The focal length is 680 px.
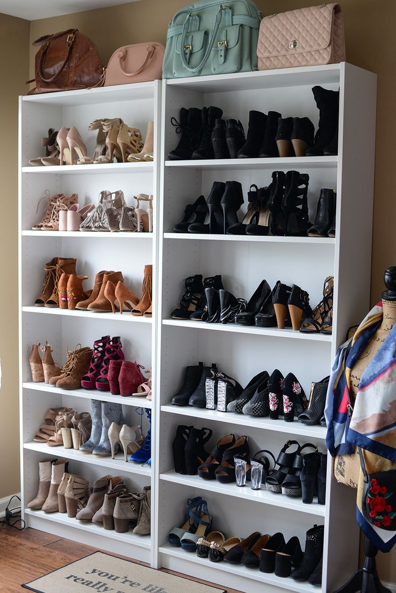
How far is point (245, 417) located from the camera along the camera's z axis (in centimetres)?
306

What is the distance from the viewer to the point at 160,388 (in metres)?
3.26

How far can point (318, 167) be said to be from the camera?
9.92 feet

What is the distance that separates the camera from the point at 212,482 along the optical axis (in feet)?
10.4

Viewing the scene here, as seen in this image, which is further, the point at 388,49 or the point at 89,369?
the point at 89,369

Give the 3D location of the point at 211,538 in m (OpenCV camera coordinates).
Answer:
(0.06, 1.17, 3.26)

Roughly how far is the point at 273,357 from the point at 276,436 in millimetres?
379

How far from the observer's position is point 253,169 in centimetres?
322

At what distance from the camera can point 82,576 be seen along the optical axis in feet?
10.4

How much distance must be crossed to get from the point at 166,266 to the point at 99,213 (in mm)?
528

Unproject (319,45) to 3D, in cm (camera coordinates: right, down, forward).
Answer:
(49, -101, 272)

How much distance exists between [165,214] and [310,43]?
100 cm

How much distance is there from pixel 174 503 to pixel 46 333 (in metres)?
1.24

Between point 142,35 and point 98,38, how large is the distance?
1.02 ft

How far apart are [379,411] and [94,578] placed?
162cm

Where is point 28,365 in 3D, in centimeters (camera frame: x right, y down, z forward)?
(-95, 39, 381)

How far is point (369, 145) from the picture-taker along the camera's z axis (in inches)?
113

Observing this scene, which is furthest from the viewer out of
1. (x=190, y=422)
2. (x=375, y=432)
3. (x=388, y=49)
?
(x=190, y=422)

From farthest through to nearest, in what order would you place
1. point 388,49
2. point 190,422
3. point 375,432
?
point 190,422, point 388,49, point 375,432

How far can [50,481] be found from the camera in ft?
12.4

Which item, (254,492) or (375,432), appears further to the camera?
(254,492)

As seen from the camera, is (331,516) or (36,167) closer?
(331,516)

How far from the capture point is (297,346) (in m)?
3.17
